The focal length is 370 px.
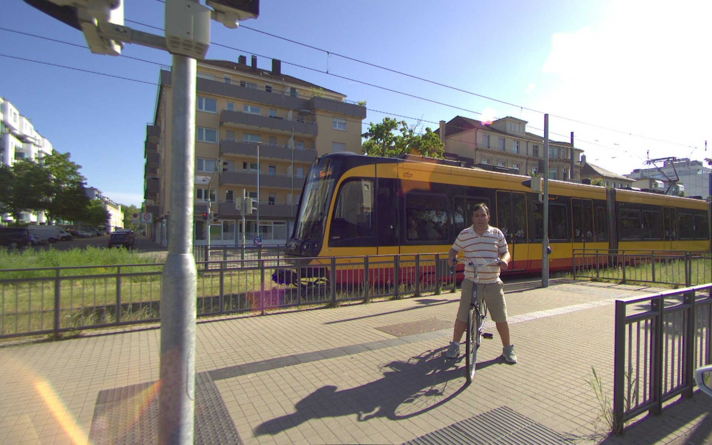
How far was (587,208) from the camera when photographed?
1408 cm

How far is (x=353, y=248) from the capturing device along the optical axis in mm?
8366

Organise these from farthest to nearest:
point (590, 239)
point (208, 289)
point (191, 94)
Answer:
point (590, 239) → point (208, 289) → point (191, 94)

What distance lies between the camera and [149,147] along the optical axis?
46.5 m

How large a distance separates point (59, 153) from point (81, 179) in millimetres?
4839

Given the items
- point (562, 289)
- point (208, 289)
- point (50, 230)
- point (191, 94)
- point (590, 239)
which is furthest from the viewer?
point (50, 230)

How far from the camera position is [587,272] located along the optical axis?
451 inches

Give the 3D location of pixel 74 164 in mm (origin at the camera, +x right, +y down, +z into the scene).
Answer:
(-46155, -9497, 59321)

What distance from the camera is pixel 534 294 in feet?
25.1

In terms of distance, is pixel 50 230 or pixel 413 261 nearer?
pixel 413 261

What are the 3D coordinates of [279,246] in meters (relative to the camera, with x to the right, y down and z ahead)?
(-1.70, 0.43, 7.78)

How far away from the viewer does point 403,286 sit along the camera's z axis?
30.4 ft

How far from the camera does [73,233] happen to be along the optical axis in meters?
72.0

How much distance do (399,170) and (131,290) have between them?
22.2 ft

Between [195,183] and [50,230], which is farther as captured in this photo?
[50,230]

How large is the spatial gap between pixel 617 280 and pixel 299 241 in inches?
349

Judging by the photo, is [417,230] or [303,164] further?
[417,230]

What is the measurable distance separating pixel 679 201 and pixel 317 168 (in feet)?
66.1

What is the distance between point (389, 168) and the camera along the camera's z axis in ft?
29.3

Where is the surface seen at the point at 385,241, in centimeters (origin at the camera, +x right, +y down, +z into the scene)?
(64, 38, 878)

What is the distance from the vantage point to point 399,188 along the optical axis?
9.04 metres

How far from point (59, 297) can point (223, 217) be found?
94.9ft

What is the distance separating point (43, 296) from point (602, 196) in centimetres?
1793
